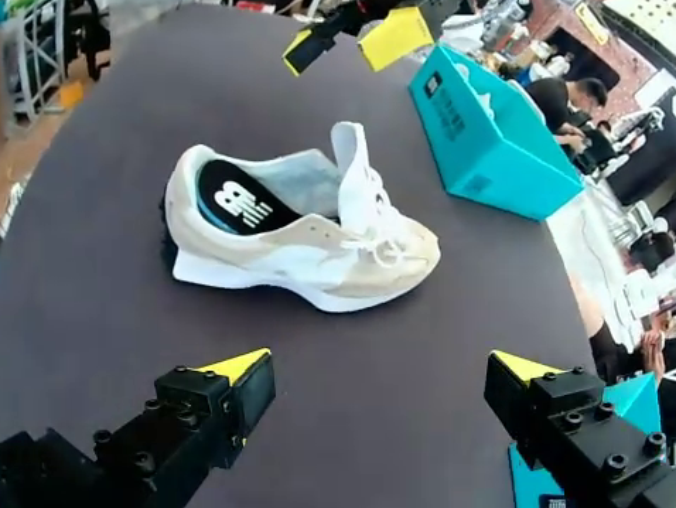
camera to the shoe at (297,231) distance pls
211 mm

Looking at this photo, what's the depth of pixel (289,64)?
194 mm

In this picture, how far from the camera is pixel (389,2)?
162 mm

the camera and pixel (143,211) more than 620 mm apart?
nope

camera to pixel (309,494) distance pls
204 mm

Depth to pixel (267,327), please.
272 mm

